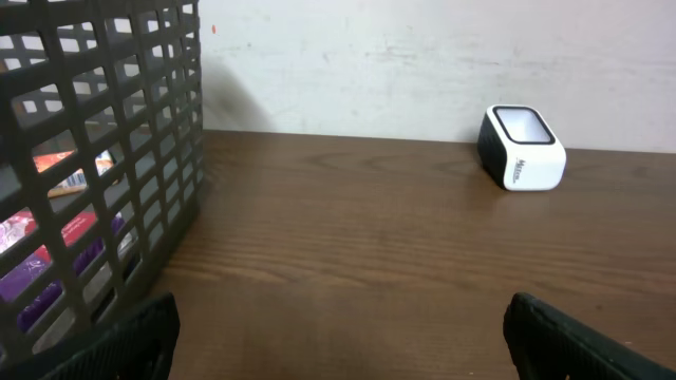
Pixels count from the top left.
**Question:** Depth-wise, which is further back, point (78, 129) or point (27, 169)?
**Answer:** point (78, 129)

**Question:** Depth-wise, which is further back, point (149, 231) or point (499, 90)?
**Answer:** point (499, 90)

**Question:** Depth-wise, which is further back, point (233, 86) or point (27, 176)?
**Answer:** point (233, 86)

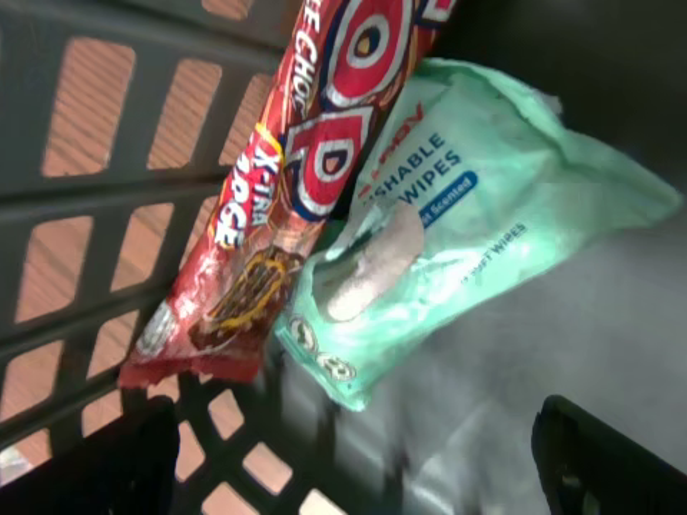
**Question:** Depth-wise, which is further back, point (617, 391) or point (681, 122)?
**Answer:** point (617, 391)

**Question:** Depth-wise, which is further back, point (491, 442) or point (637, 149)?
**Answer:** point (491, 442)

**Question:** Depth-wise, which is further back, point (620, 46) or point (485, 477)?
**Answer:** point (485, 477)

